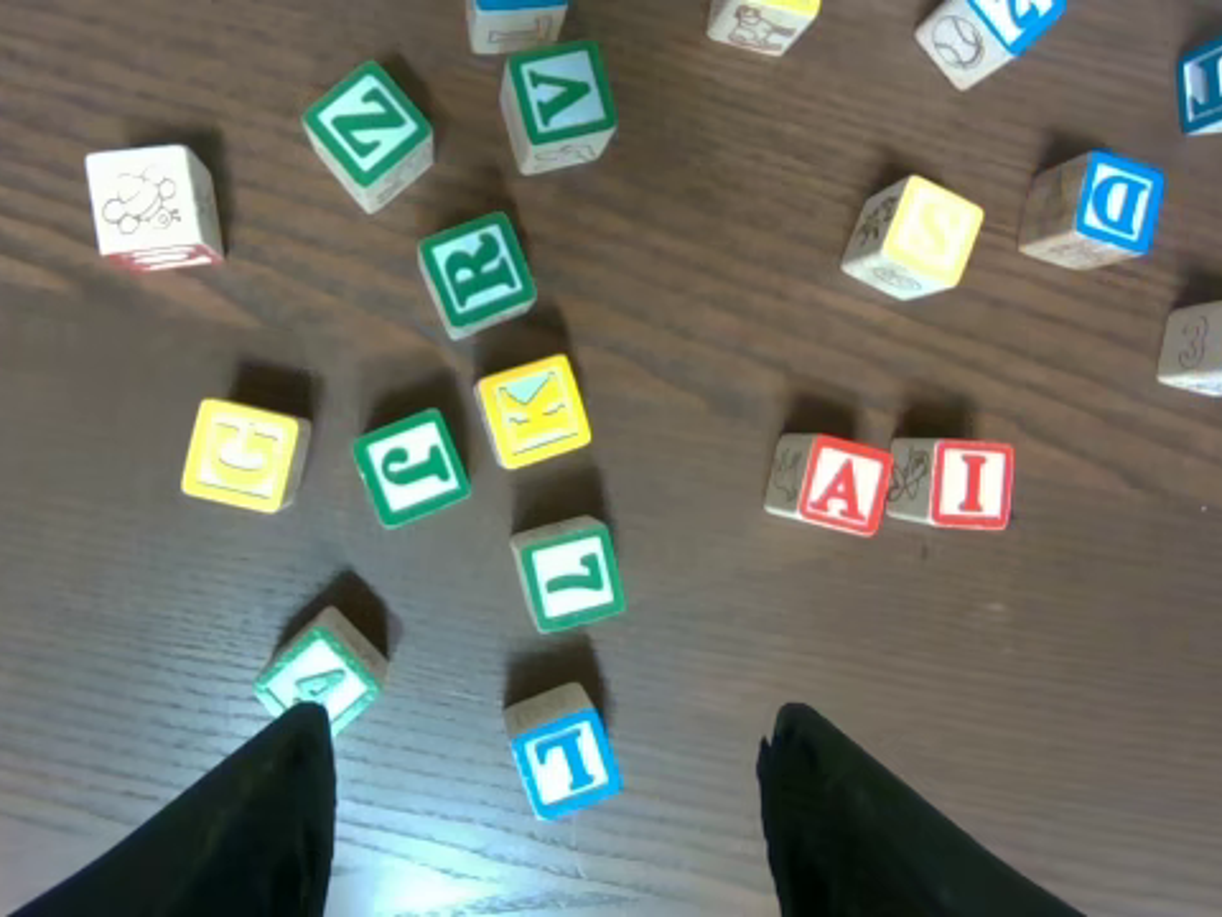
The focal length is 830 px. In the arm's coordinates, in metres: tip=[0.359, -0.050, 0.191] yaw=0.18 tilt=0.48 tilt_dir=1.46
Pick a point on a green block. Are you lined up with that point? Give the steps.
Green block: at (411, 467)
Spot straight below the gripper: (456, 556)
Error right in the picture ≈ -0.016 m
Error up in the picture ≈ 0.031 m
Picture right, in the arm's axes = (cos(yaw), sin(yaw)) = (cos(0.18), sin(0.18)) = (0.984, 0.179)
Picture up, in the arm's axes = (-sin(yaw), cos(yaw)) = (-0.179, 0.984)
Move = error right · picture right + error up · picture up = -0.016 · (0.984, 0.179) + 0.031 · (-0.179, 0.984) = (-0.021, 0.028) m
Goal = tip + move = (0.359, -0.050) + (-0.021, 0.028) = (0.338, -0.022) m
Length of the move = √((-0.021)² + 0.028²) = 0.035 m
Lined up (within 0.02 m)? 0.035 ≥ 0.02, so no
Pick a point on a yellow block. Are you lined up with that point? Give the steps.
Yellow block: at (528, 396)
Spot straight below the gripper: (456, 556)
Error right in the picture ≈ 0.020 m
Error up in the picture ≈ 0.054 m
Picture right, in the arm's axes = (cos(yaw), sin(yaw)) = (cos(0.18), sin(0.18)) = (0.984, 0.179)
Picture up, in the arm's axes = (-sin(yaw), cos(yaw)) = (-0.179, 0.984)
Move = error right · picture right + error up · picture up = 0.020 · (0.984, 0.179) + 0.054 · (-0.179, 0.984) = (0.010, 0.057) m
Goal = tip + move = (0.359, -0.050) + (0.010, 0.057) = (0.369, 0.007) m
Length of the move = √(0.010² + 0.057²) = 0.058 m
Lined up (within 0.02 m)? 0.058 ≥ 0.02, so no
